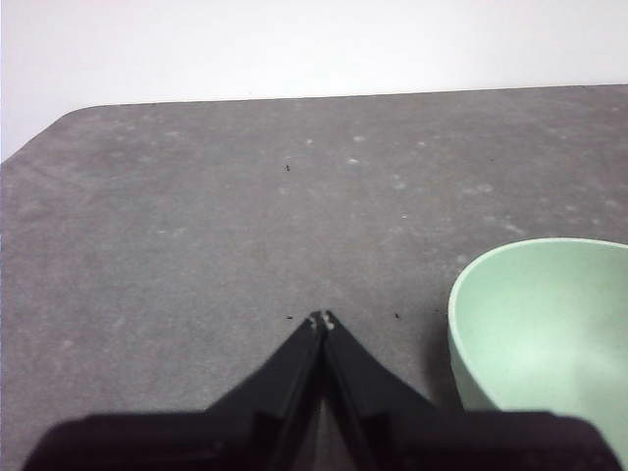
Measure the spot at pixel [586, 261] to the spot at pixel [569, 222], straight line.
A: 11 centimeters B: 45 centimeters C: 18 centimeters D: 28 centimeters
C
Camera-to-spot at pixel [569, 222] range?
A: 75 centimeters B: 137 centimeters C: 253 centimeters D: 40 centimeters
D
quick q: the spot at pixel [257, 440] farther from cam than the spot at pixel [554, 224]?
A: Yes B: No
B
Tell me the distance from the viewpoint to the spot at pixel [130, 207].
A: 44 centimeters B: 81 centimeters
A
